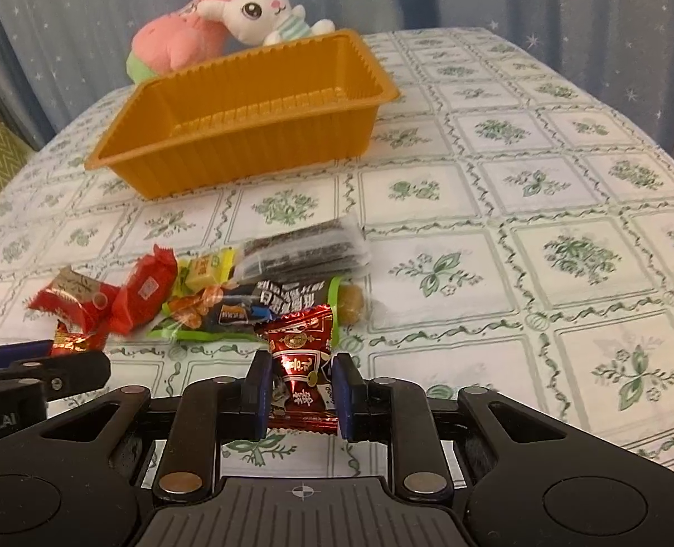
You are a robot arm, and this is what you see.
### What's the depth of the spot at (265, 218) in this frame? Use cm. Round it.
The spot at (265, 218) sits about 31 cm away.

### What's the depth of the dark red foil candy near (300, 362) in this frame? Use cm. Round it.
The dark red foil candy near (300, 362) sits about 14 cm away.

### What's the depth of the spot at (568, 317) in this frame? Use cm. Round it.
The spot at (568, 317) sits about 21 cm away.

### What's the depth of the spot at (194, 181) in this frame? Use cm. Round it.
The spot at (194, 181) sits about 35 cm away.

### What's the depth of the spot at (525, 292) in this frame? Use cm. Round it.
The spot at (525, 292) sits about 23 cm away.

